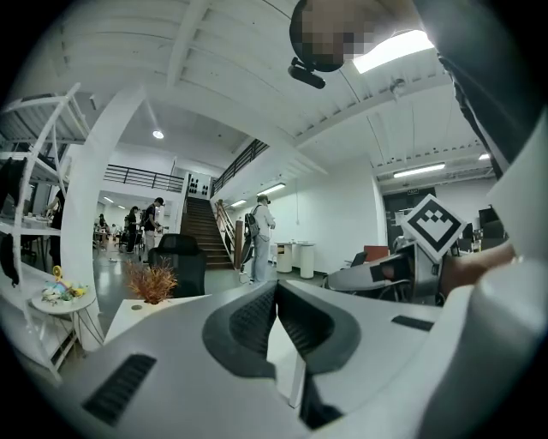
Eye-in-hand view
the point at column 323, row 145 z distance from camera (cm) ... 209.3
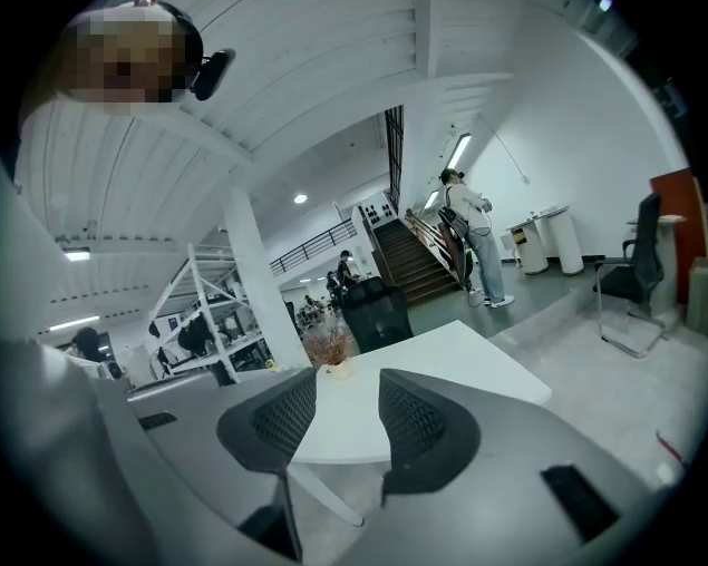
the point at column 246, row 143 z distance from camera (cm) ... 118.9
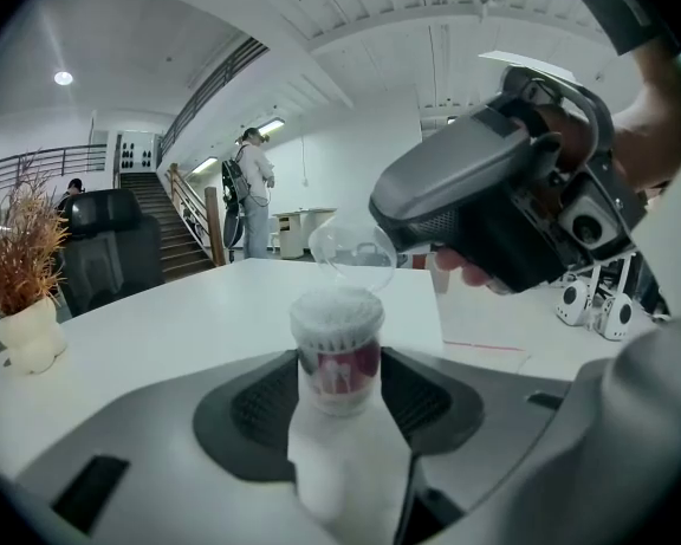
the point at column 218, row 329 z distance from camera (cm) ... 20.5
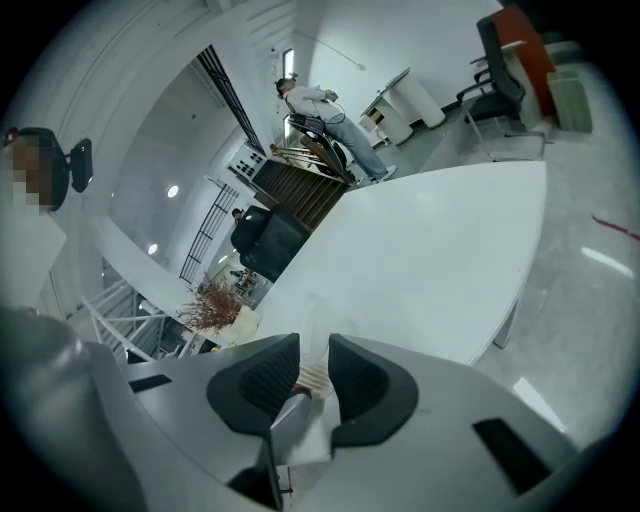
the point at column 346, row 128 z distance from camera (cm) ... 122.7
